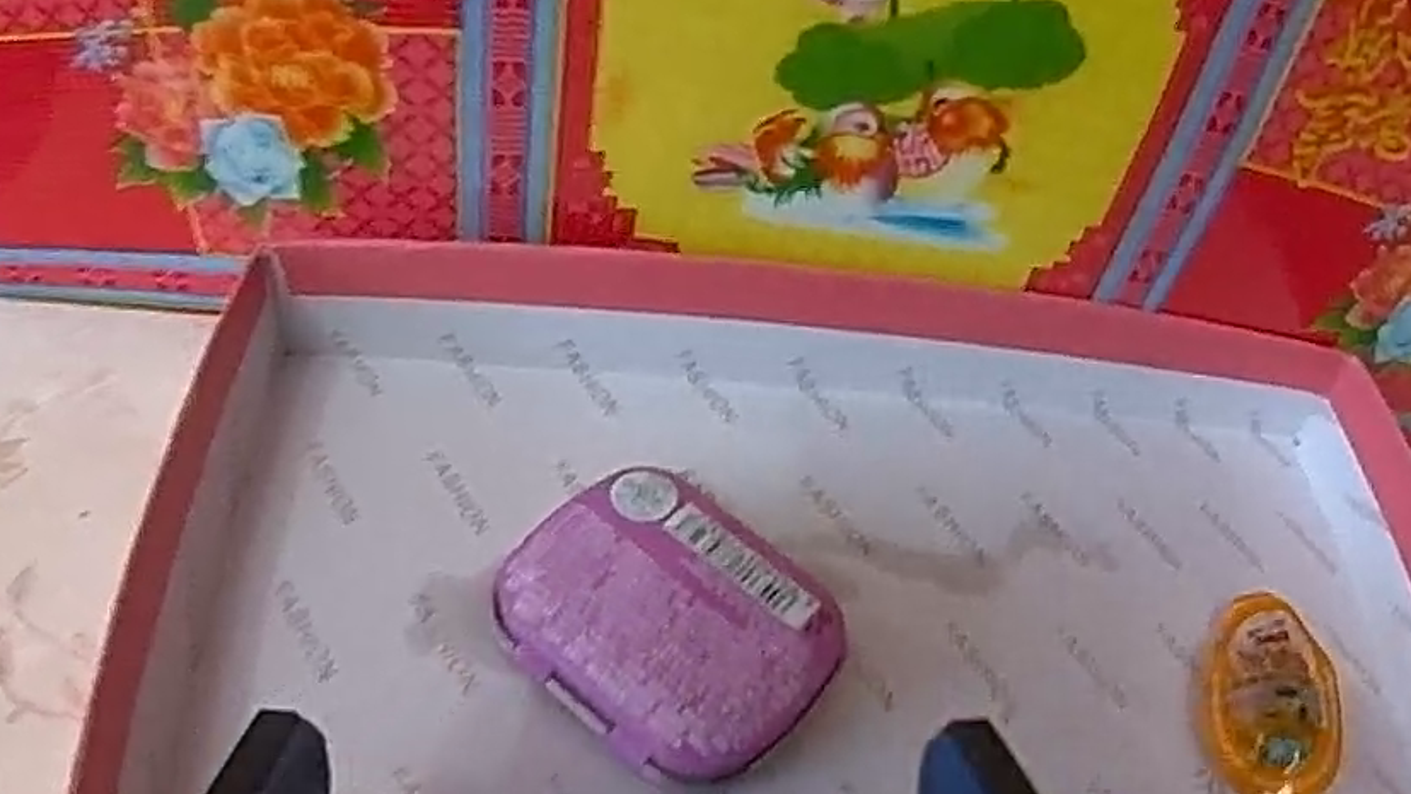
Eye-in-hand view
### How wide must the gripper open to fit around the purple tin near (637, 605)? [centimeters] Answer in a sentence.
A gripper closing on the purple tin near (637, 605) needs an opening of about 5.7 cm.

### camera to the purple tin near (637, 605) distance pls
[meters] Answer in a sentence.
Relative to the camera, the purple tin near (637, 605) sits at a depth of 0.179 m.

